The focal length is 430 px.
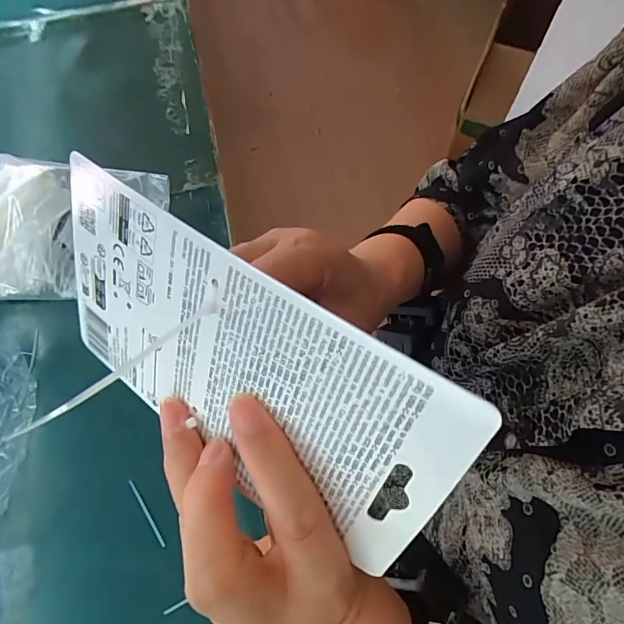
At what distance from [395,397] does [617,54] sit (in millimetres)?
214

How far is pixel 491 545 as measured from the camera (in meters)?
0.240

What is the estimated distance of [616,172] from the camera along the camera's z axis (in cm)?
20.3

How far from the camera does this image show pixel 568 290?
212 mm

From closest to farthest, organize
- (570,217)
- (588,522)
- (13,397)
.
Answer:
1. (588,522)
2. (570,217)
3. (13,397)

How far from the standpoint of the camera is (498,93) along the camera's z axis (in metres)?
1.052

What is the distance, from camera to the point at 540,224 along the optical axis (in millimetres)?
236

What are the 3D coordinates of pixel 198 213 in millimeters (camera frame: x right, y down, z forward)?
(-135, -117, 515)

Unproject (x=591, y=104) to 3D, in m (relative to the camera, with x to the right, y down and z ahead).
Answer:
(0.148, -0.110, 0.228)

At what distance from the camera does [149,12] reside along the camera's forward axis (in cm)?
65.7

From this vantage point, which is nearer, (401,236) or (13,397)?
(401,236)

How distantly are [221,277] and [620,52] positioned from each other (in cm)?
22.2

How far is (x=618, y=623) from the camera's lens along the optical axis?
17.7 centimetres

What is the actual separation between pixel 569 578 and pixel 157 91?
26.47 inches

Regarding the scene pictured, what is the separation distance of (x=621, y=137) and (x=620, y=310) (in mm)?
85

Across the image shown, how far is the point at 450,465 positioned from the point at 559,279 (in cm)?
13.7

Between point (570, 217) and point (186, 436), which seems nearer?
point (186, 436)

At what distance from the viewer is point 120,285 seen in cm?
18.0

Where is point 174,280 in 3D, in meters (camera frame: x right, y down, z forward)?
(-0.050, -0.011, 0.156)

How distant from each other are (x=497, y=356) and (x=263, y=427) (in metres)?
0.149

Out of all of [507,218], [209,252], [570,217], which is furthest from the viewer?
[507,218]

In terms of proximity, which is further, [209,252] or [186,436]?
[186,436]

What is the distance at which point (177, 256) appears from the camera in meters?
0.151
